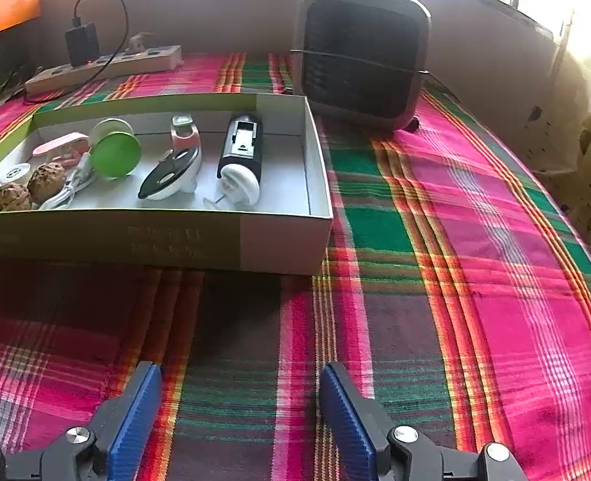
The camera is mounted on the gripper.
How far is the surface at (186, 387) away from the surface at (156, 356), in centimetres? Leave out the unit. 1.9
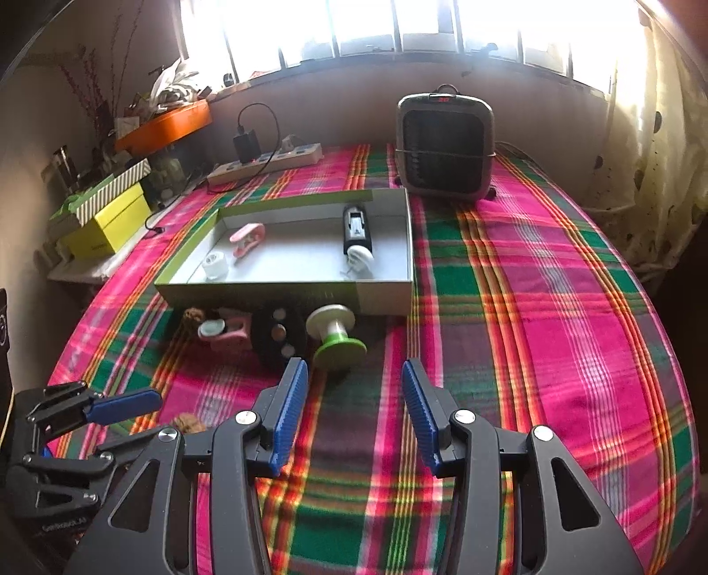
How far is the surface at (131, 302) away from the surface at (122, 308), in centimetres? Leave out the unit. 1.8
